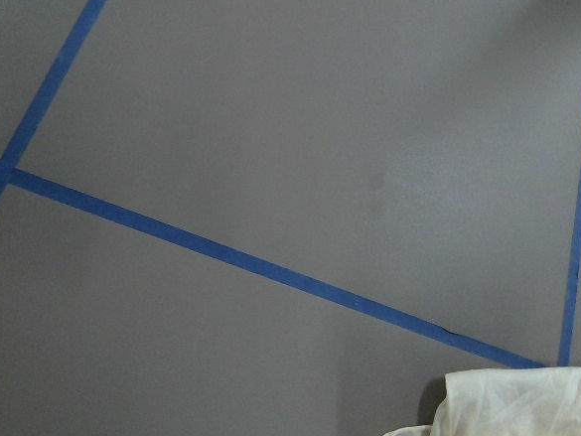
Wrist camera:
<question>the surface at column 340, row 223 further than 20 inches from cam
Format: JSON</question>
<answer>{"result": false}</answer>
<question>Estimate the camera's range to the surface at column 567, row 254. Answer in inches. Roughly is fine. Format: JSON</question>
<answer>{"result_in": 14}</answer>
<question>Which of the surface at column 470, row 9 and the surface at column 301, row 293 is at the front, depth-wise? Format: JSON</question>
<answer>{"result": "surface at column 301, row 293"}</answer>
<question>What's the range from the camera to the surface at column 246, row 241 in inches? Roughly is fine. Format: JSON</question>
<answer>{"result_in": 12}</answer>
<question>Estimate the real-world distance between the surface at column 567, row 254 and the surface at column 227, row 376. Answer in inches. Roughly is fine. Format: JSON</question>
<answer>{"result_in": 11}</answer>
